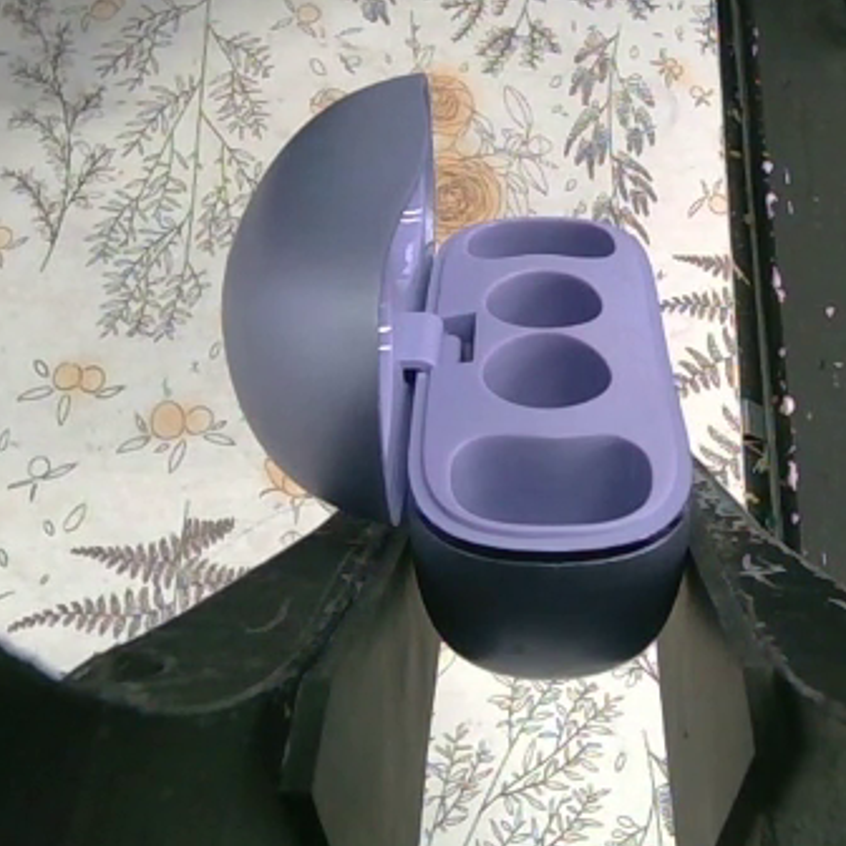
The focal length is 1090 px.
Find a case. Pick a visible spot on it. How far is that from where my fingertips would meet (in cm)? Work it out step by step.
Where the fingertips would meet: at (548, 473), depth ≈ 14.9 cm
Case: at (451, 376), depth ≈ 11.1 cm
Forward = object depth − fingertip depth = 11.1 − 14.9 = -3.8 cm
Right of the fingertips ≈ -0.9 cm
Down from the fingertips ≈ -1.5 cm
Total distance = √(forward² + right² + down²) = √((-3.8)² + (-0.9)² + (-1.5)²) = 4.2 cm
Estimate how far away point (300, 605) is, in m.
0.088
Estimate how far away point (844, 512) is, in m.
0.380
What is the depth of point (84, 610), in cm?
33.0
